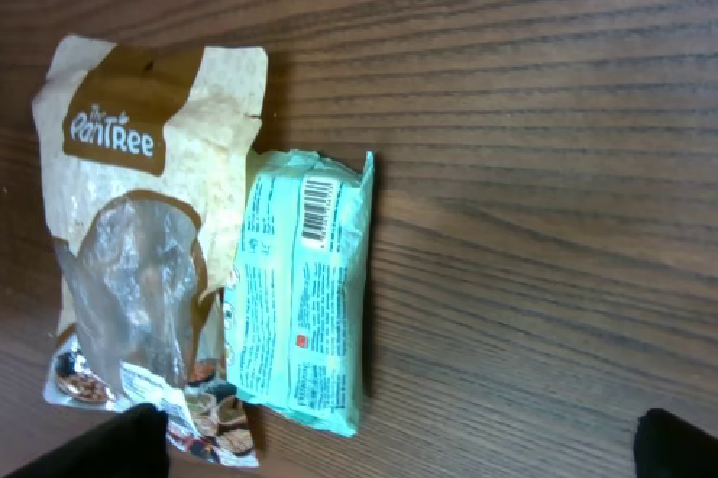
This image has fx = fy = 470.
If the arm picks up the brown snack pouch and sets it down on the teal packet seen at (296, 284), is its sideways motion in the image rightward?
yes
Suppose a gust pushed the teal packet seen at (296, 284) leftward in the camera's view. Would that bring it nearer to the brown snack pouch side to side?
yes
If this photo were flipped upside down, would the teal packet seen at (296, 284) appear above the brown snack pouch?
yes
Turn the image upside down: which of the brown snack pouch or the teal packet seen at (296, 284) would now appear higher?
the teal packet
